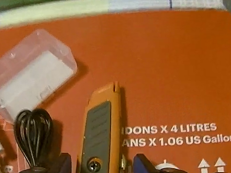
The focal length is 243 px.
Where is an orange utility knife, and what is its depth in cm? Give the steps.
Position in the image: (98, 152)
Edges: (80, 153), (122, 157)
Apparent span = √((122 − 80)² + (157 − 153)²) = 42 px
Real span ≈ 3.0 cm
Distance = focal length × real span / apparent span = 243 × 3.0 / 42 = 17.4 cm
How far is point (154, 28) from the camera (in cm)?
25.1
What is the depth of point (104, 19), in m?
0.270
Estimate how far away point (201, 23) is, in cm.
24.6
